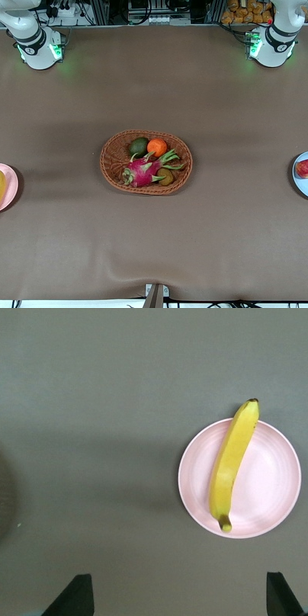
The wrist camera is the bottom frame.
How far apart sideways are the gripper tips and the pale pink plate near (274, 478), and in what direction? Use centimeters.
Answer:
right 13.7
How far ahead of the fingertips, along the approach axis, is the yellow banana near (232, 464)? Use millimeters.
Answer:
286
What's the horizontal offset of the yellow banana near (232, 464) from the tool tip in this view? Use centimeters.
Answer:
right 6.3
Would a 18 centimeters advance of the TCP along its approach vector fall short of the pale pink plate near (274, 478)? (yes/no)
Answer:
Yes.
